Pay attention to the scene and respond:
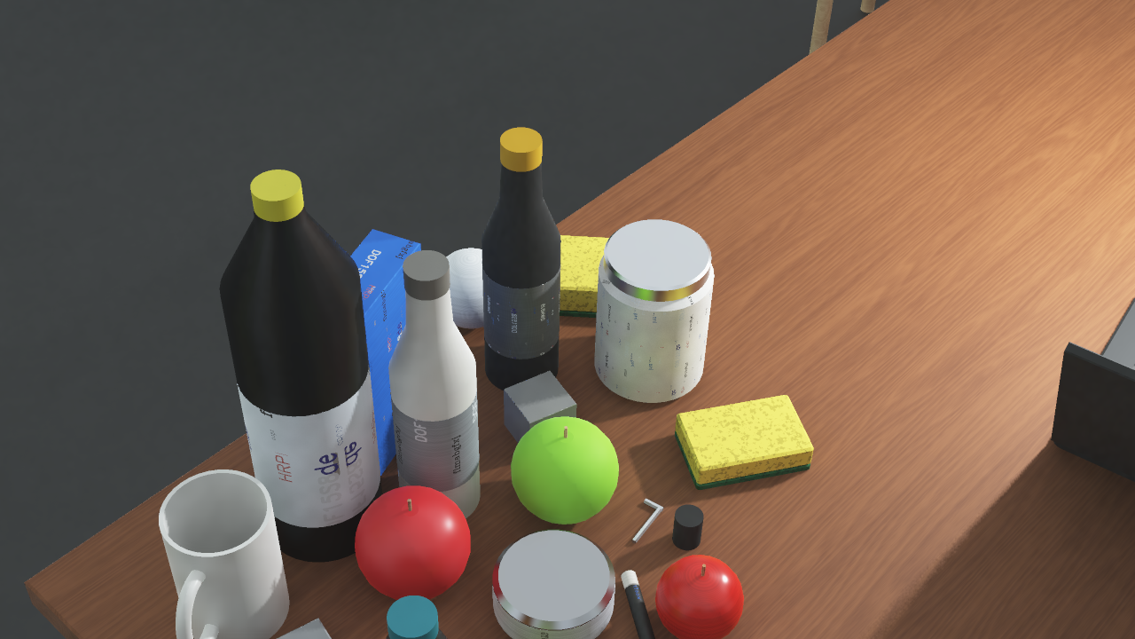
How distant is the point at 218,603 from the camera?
979 mm

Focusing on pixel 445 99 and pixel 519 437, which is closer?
pixel 519 437

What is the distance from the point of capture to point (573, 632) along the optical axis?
1005mm

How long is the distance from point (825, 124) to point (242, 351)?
732mm

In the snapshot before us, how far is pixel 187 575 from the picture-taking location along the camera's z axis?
0.96m

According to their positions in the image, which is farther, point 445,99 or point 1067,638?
point 445,99

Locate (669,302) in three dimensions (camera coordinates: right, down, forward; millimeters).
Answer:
(77, -13, 1117)

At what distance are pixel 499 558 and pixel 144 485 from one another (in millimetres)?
1246

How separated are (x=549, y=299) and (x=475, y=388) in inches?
5.17

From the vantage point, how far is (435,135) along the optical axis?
276.5cm

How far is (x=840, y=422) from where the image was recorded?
118.2cm

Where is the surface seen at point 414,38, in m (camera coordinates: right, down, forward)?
(-0.308, -0.564, 2.996)

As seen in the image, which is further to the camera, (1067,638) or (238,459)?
(238,459)

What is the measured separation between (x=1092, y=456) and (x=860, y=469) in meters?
0.18

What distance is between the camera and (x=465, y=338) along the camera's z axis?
1.24 m

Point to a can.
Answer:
(553, 587)

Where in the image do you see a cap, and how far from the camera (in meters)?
[687,527], 1.069 meters

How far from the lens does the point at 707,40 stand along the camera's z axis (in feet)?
9.88

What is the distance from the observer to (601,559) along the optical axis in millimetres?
1037
